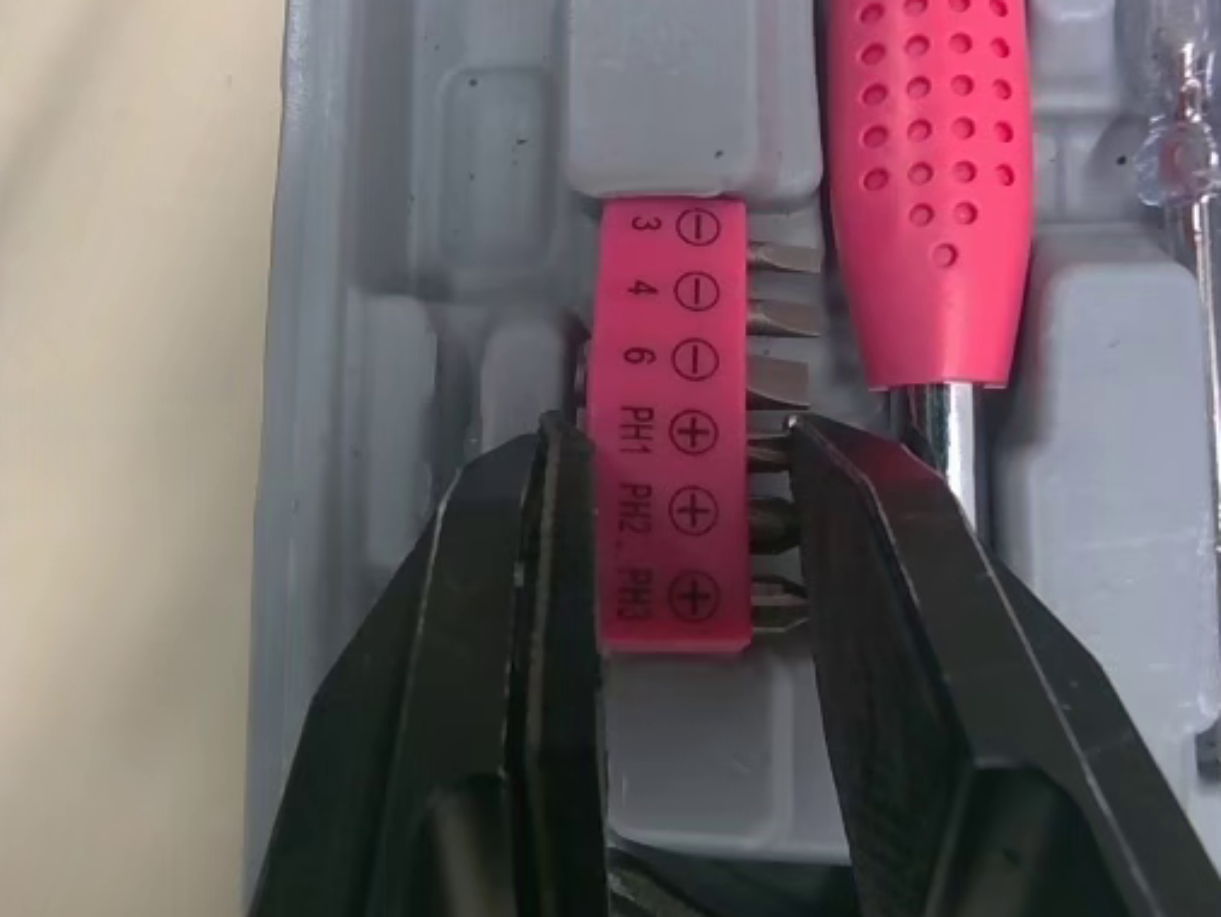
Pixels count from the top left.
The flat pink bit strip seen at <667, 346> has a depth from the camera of 9.8 centimeters.
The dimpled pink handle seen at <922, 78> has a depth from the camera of 9.6 centimeters.
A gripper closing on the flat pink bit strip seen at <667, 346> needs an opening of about 1.6 centimeters.
